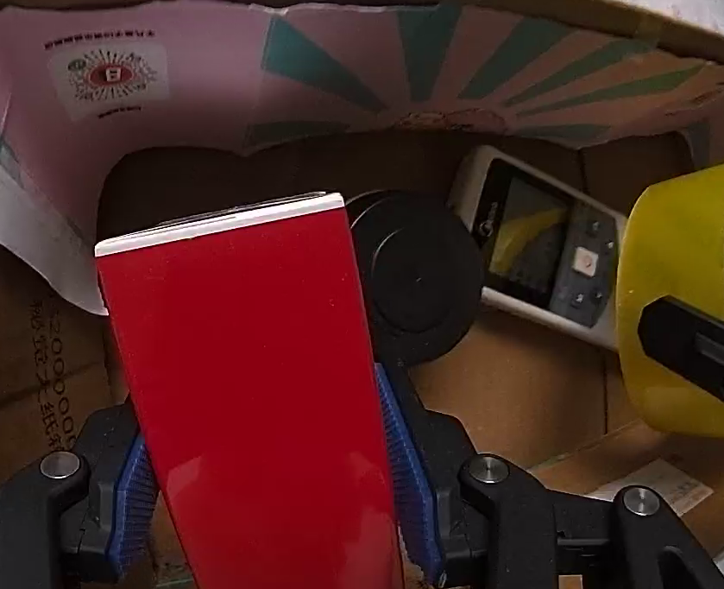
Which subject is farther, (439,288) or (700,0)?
(700,0)

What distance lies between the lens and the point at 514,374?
0.675 ft

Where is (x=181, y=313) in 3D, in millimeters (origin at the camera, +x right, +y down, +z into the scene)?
(-29, 3, 82)

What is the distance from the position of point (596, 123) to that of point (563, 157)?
2.3cm

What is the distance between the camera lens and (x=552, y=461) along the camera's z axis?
0.21 m

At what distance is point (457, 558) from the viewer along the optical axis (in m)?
0.07

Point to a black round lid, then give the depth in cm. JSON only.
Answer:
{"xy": [415, 275], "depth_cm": 15.8}

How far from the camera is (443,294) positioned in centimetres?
16.3

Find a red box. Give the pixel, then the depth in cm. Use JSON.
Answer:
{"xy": [260, 422], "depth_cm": 8.8}

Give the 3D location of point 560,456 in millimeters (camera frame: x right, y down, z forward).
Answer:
(89, 71, 214)

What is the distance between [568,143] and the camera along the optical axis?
0.712 feet

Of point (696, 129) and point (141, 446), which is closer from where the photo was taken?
point (141, 446)

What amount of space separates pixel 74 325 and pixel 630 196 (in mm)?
242

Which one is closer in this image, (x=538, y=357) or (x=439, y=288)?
(x=439, y=288)

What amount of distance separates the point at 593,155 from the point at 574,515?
0.19 metres

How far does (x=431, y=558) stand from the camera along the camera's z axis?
0.07 m

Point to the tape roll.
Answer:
(700,301)

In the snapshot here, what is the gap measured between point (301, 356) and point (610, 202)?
0.20m

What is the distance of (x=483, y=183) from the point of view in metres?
0.19

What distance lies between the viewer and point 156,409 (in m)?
0.08
